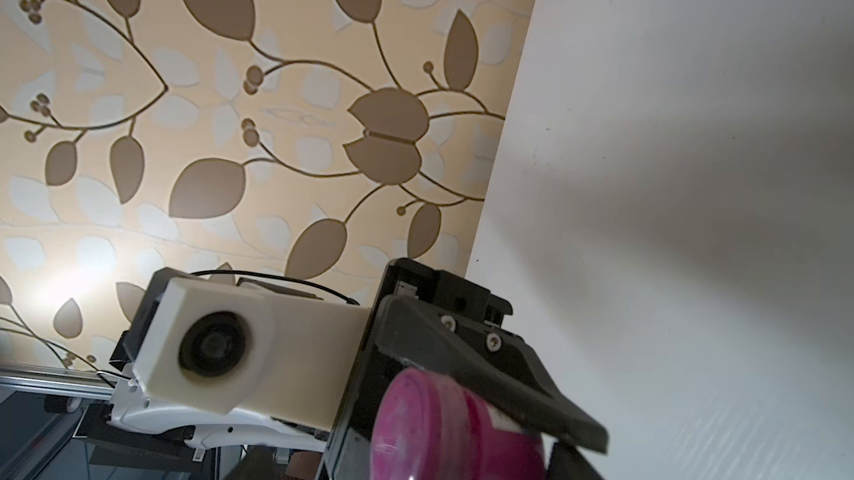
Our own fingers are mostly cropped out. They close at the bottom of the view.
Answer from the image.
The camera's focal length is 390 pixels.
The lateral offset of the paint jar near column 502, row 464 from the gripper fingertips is 2.3 centimeters right.
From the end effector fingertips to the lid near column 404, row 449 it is 0.5 centimeters.
